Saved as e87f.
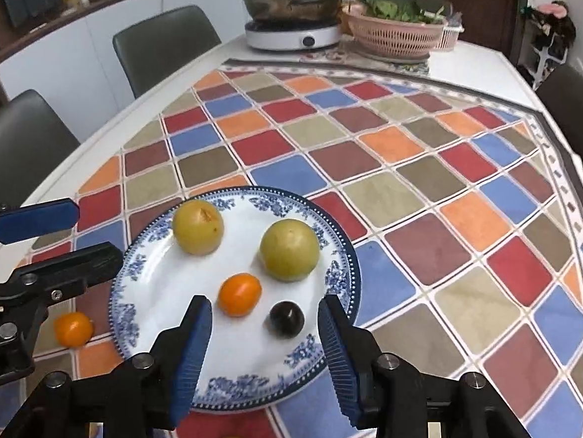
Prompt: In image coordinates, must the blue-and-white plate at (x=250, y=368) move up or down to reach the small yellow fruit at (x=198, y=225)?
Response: up

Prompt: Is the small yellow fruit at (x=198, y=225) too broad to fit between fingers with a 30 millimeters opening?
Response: yes

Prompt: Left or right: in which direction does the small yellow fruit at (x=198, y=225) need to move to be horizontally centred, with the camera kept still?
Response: right

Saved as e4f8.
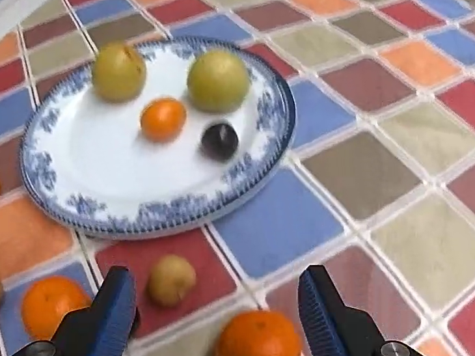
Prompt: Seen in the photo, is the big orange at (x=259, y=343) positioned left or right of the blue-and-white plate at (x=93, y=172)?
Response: right

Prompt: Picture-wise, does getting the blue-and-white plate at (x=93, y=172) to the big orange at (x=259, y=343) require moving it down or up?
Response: down

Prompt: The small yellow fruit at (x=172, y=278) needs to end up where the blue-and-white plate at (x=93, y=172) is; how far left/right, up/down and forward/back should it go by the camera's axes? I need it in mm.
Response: 67 millimeters to the left, then 54 millimeters up, then 79 millimeters forward

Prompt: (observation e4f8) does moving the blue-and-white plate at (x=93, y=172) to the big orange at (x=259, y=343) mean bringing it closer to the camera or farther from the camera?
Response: closer

